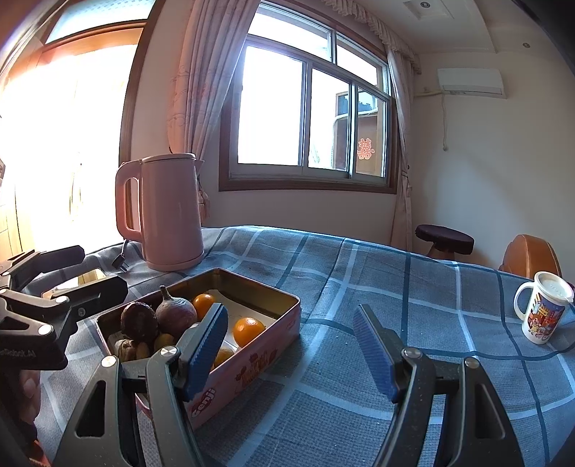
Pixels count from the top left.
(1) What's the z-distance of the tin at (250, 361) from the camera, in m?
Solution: approx. 0.168 m
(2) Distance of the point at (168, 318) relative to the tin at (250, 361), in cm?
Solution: approx. 10.3 cm
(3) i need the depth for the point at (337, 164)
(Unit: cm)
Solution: approx. 176.7 cm
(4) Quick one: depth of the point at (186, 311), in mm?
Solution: approx. 216 mm
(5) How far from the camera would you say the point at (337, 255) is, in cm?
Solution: approx. 40.3 cm
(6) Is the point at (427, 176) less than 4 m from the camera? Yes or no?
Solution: yes
